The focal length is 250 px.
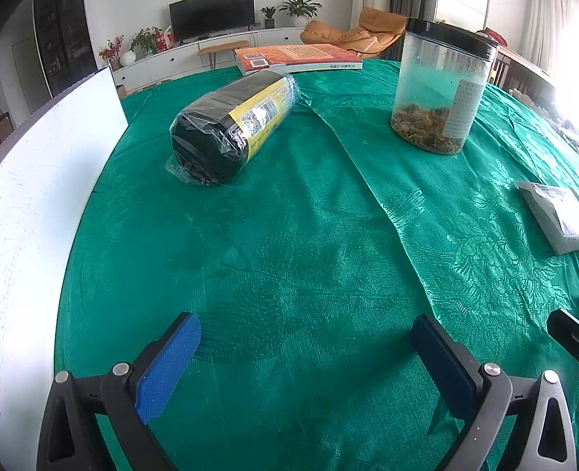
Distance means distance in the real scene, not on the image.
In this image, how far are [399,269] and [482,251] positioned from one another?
6.6 centimetres

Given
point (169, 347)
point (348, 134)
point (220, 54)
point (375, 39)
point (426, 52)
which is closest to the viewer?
point (169, 347)

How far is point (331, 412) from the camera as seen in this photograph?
84 millimetres

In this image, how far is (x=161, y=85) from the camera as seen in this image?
380mm

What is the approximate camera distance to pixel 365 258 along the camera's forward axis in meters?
0.13

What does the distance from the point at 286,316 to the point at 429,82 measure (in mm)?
203

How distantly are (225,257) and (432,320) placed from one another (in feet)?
0.36

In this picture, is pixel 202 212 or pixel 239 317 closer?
pixel 239 317

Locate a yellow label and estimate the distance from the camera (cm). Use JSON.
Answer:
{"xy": [265, 116], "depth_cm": 16.3}

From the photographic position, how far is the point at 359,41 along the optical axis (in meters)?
1.29

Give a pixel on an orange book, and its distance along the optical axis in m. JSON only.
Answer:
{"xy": [298, 58], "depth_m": 0.334}

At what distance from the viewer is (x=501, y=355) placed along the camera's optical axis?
0.09 meters

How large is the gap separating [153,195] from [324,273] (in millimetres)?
142

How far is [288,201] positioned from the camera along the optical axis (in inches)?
6.21

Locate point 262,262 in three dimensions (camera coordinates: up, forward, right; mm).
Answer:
(-14, 132, -14)

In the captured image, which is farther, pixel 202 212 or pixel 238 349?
pixel 202 212

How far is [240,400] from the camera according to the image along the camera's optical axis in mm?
89

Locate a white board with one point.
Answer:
[22, 208]

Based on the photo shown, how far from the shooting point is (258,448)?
0.07 metres

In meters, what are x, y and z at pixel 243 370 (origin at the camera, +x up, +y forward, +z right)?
(-0.059, 0.097, -0.021)
